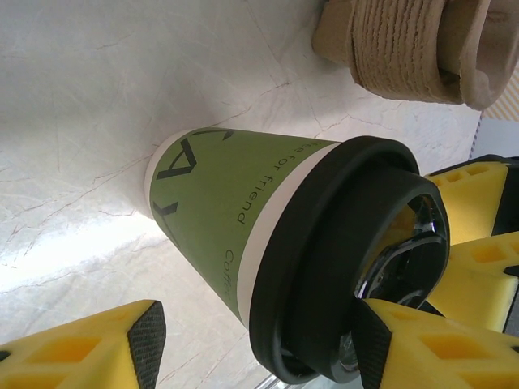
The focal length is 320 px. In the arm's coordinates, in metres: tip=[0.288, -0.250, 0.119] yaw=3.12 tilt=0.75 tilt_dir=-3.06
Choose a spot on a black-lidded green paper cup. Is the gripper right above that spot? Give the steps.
Black-lidded green paper cup: pixel (293, 224)
Where the gripper would land: (257, 315)
Offset right in the picture ~ 0.008 m
Offset up in the picture ~ 0.029 m
Picture right, in the arm's axes = (cos(yaw), sin(yaw)) = (cos(3.12), sin(3.12)) = (-1.000, 0.022)
Picture up, in the arm's axes = (-sin(yaw), cos(yaw)) = (-0.022, -1.000)
Move = offset right * picture right + offset up * picture up = 0.008 * (-1.000, 0.022) + 0.029 * (-0.022, -1.000) = (-0.009, -0.029) m
Target = tip + move = (0.288, -0.250) + (-0.009, -0.029) = (0.279, -0.279) m
Distance to move = sqrt((-0.009)**2 + (-0.029)**2) = 0.030 m
Lined up (within 0.02 m)? 0.030 >= 0.02, so no
